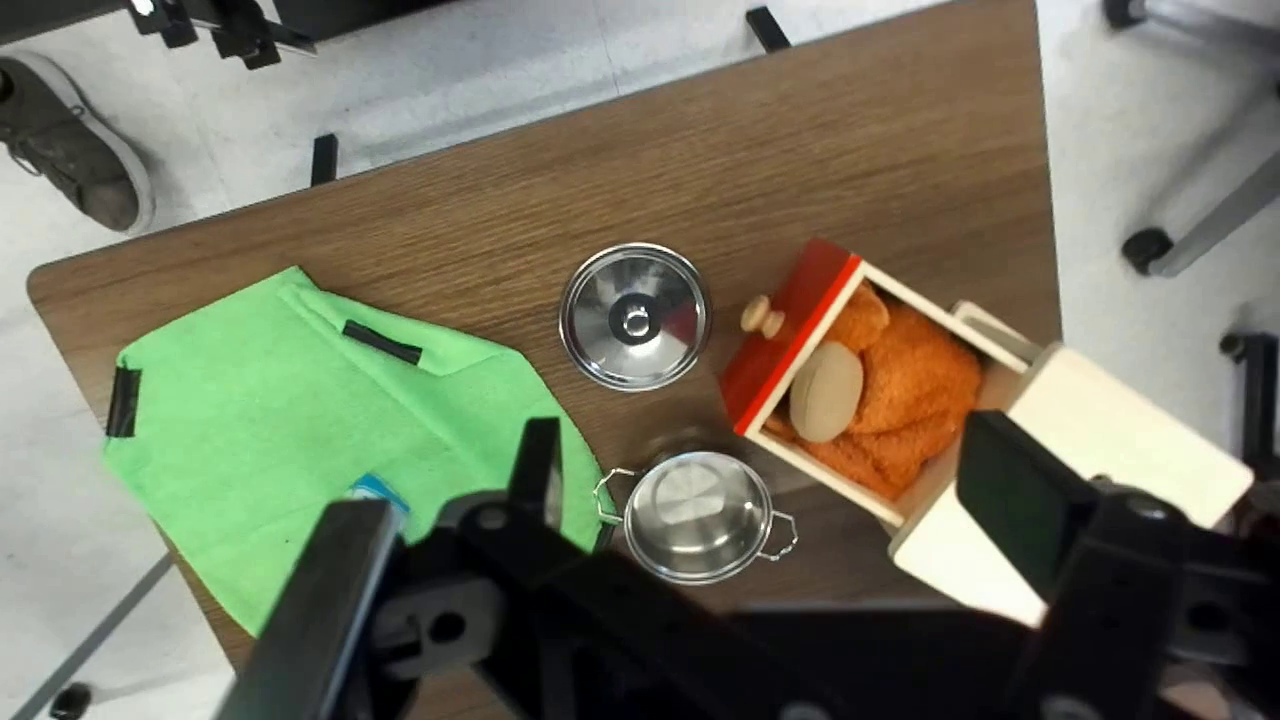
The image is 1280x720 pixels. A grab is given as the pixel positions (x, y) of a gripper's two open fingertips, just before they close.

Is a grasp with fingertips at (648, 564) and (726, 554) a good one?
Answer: No

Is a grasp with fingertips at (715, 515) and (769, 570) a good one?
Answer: Yes

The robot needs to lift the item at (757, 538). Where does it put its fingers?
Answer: [[668, 556], [773, 485]]

